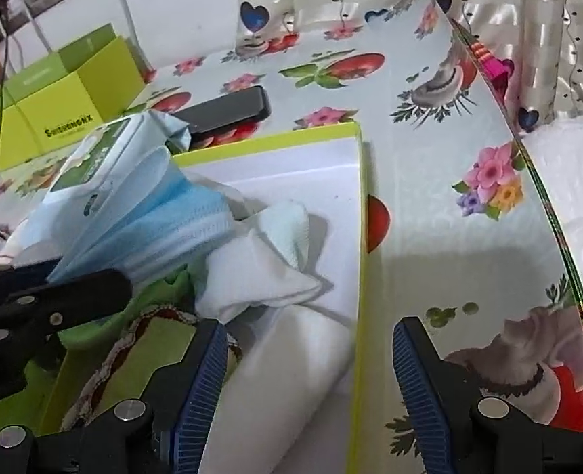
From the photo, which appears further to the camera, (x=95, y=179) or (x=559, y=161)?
(x=559, y=161)

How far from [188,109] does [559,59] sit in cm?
50.9

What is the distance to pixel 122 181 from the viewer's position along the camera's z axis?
18.1cm

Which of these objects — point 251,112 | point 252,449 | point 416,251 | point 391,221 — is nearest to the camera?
point 252,449

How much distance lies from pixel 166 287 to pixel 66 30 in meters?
0.654

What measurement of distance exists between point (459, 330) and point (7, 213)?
513 millimetres

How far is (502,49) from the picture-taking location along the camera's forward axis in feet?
1.578

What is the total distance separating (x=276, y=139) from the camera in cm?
29.1

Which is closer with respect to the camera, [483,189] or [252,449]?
[252,449]

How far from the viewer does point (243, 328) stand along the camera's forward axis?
0.639 feet

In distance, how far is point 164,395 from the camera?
8.5 cm

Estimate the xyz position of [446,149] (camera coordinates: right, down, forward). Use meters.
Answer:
(0.107, -0.060, 0.269)

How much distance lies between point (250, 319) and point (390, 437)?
84 millimetres

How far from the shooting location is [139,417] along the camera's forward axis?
76 millimetres

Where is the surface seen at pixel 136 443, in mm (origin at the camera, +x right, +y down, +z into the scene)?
(-31, 42, 72)

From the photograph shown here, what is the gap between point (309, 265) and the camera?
236 millimetres

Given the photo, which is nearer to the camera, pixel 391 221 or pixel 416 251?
pixel 416 251

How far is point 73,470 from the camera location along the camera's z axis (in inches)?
2.52

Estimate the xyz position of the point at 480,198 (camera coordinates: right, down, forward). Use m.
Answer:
(0.110, -0.022, 0.225)

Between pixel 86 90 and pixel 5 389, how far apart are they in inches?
18.90

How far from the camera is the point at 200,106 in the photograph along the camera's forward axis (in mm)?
439

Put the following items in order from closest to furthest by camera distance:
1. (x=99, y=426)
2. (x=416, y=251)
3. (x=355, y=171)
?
(x=99, y=426), (x=416, y=251), (x=355, y=171)

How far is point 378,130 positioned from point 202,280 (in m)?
0.202
